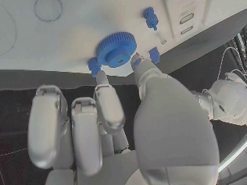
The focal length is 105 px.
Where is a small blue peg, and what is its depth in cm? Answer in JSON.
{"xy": [151, 18], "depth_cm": 10.6}
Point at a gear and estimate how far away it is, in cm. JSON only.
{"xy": [114, 48], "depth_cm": 13.5}
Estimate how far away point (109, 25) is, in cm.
11.0
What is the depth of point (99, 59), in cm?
13.9
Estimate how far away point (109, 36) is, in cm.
12.5
